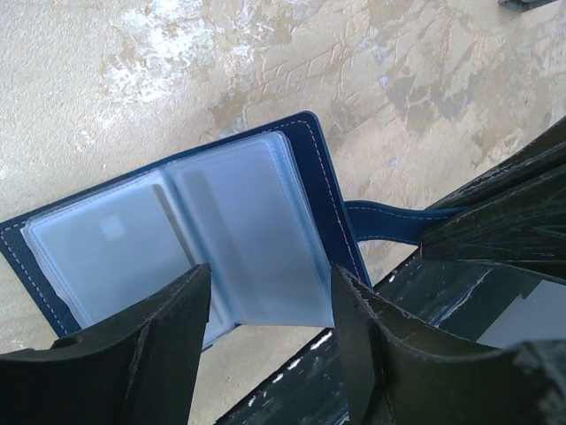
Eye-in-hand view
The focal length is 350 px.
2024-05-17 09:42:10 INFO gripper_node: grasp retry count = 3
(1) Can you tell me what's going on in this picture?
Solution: An open dark blue wallet-like holder with clear plastic sleeves lies on a worn, speckled beige surface, with black gripper fingers at the edge of the view.
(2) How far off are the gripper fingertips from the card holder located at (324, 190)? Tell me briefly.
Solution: My estimate: 4.2 cm.
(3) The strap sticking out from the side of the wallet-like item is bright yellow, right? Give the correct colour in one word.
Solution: Blue
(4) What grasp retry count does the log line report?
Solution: The log line reports a grasp retry count of 3.
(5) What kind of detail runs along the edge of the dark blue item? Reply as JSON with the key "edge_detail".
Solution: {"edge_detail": "light stitching"}
